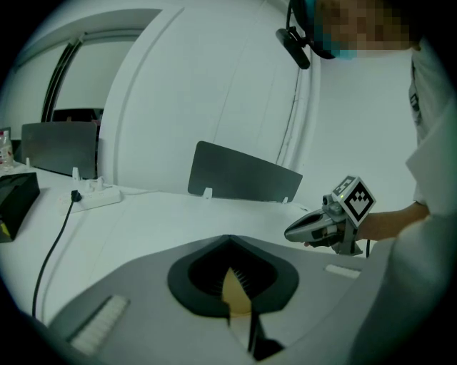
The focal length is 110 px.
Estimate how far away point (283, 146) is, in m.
0.737
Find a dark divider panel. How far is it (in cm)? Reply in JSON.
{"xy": [243, 175], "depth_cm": 53.9}
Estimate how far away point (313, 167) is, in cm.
81.7
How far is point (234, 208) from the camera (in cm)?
49.8
